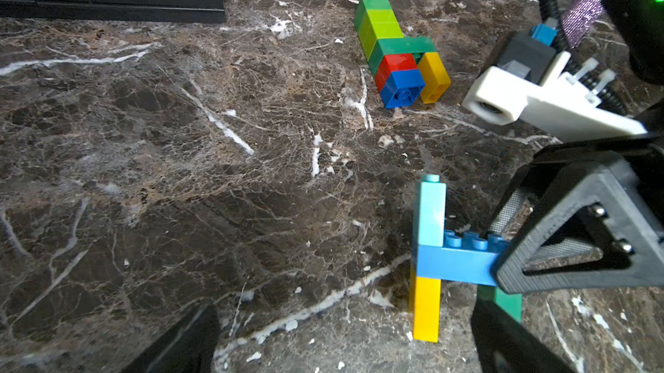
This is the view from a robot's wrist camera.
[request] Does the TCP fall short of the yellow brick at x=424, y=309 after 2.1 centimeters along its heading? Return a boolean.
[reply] true
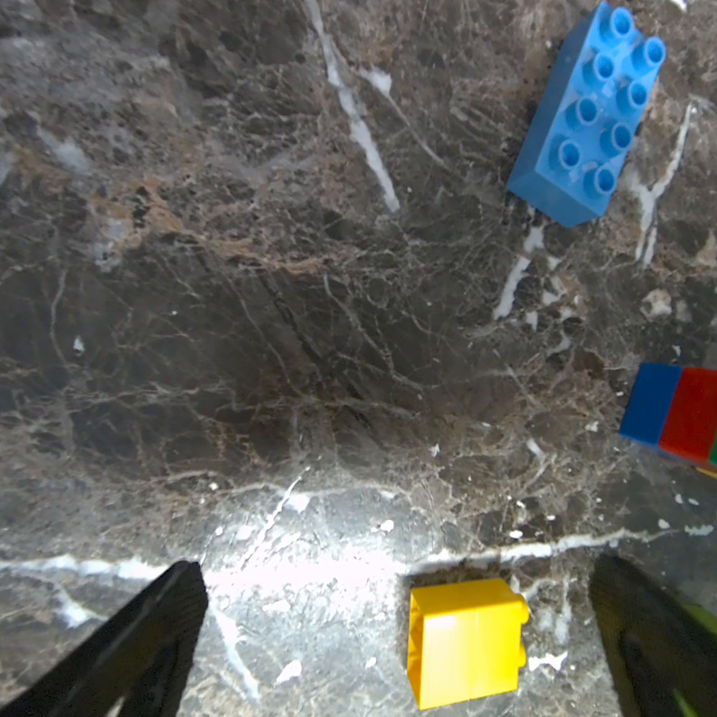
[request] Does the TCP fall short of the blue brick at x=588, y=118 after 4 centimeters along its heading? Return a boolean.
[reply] true
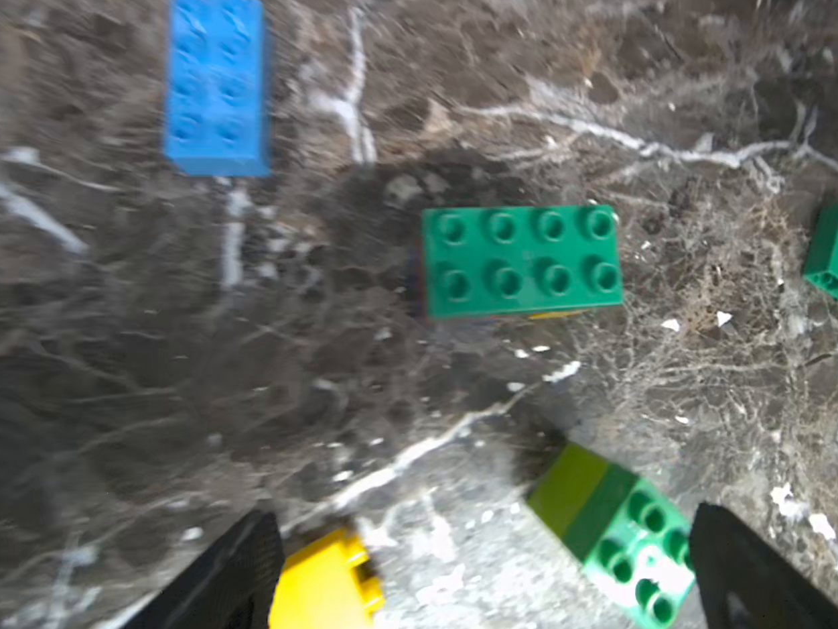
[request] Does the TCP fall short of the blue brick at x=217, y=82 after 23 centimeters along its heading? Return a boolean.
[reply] false
